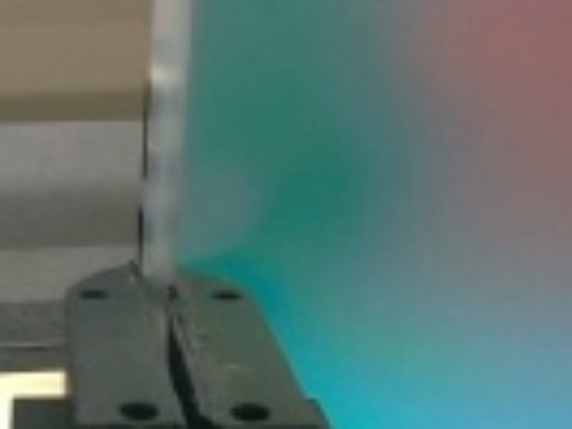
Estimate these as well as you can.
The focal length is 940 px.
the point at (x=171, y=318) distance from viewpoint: 10 cm
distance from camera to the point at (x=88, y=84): 180 cm
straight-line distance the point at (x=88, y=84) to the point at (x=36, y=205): 46 cm
